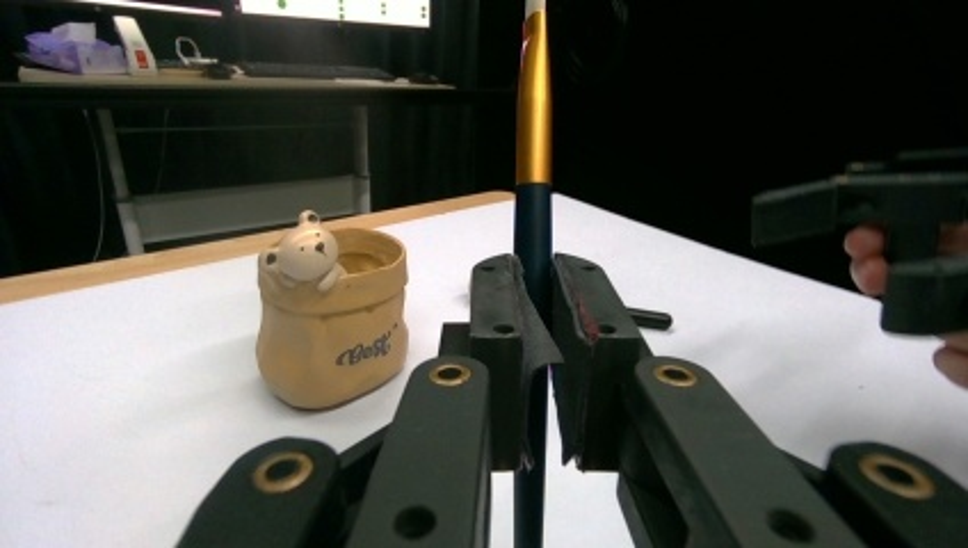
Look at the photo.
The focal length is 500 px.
- In the real world, how wide is the tan sack-shaped pot at (332, 345) (centimetres)?
- 7.1cm
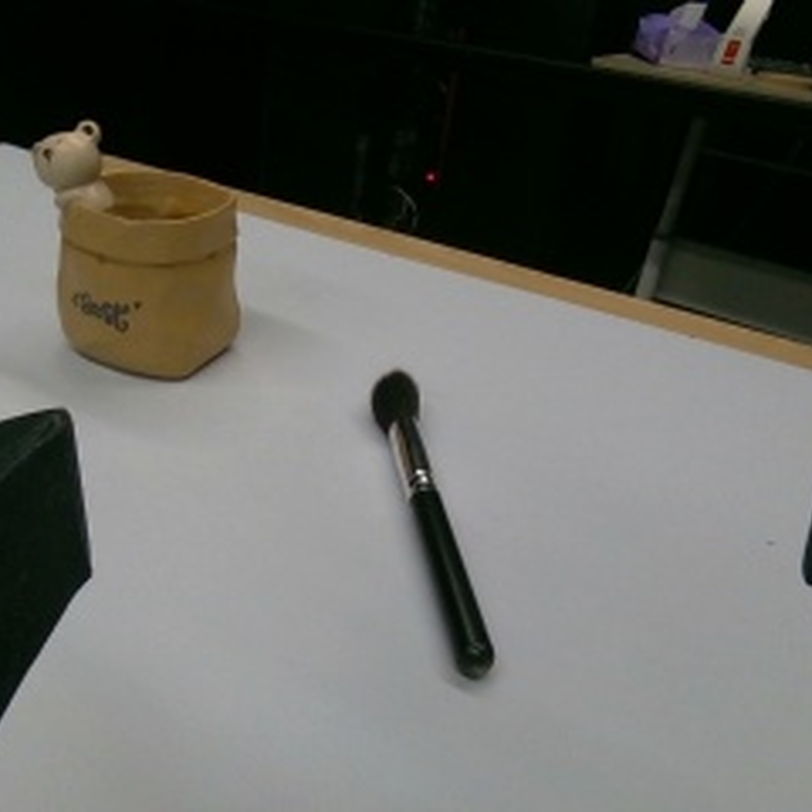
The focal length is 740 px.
- In the real world, how wide is the small tan pot at (147, 252) (centimetres)?
- 7.6cm
